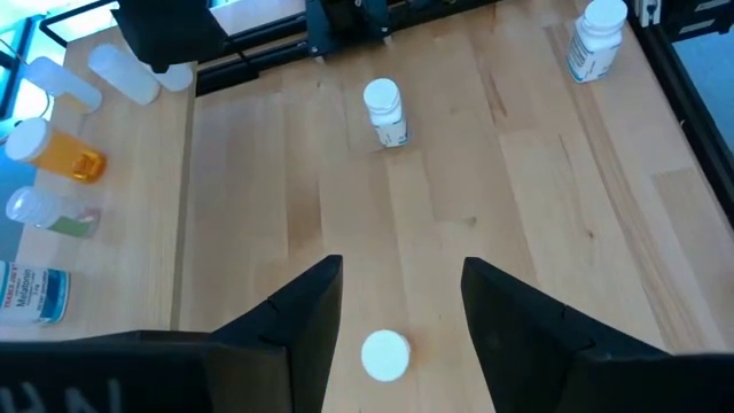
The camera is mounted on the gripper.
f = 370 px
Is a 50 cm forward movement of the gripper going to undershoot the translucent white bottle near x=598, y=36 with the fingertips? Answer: nope
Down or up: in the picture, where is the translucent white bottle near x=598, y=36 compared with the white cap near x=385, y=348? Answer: up
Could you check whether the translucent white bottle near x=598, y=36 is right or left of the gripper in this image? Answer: right
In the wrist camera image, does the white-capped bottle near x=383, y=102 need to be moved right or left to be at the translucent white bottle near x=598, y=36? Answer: right
